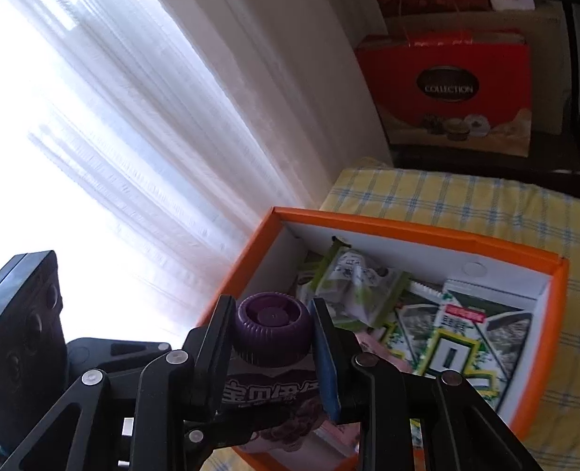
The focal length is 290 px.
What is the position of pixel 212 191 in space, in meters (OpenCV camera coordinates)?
(-0.111, -0.063, 0.398)

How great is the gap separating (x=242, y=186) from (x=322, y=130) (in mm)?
127

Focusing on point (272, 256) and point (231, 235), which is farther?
point (231, 235)

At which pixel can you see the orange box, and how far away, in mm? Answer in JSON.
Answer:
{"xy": [417, 227], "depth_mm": 182}

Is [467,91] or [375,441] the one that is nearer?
[375,441]

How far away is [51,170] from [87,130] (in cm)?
6.8

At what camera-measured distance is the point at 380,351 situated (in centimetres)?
19.9

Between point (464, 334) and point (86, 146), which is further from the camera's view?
point (86, 146)

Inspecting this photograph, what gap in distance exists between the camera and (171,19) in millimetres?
187

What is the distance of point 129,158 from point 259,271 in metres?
0.22

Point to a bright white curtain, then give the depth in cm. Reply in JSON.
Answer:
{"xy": [67, 129], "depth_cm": 24.0}

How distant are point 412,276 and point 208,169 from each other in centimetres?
25.7

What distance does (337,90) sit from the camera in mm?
357

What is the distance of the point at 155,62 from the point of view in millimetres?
224

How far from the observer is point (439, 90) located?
0.42 meters

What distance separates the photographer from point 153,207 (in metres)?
0.36

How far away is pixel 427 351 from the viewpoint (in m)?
0.18

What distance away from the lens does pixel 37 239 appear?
0.27 m

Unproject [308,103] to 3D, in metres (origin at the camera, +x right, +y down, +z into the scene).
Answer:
(0.024, -0.159, 0.323)
